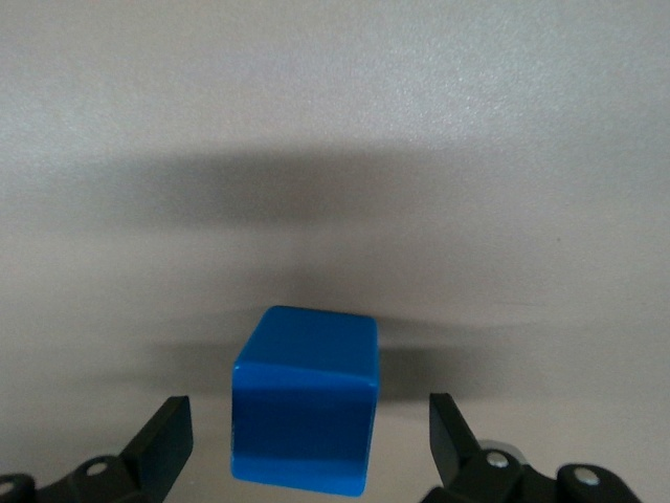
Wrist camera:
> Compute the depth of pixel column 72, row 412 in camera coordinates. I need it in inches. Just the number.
8.0
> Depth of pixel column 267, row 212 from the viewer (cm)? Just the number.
16.8
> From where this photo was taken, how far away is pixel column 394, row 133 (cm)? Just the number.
15.5
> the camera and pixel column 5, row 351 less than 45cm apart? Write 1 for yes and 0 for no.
1
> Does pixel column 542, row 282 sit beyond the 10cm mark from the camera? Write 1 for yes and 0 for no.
1
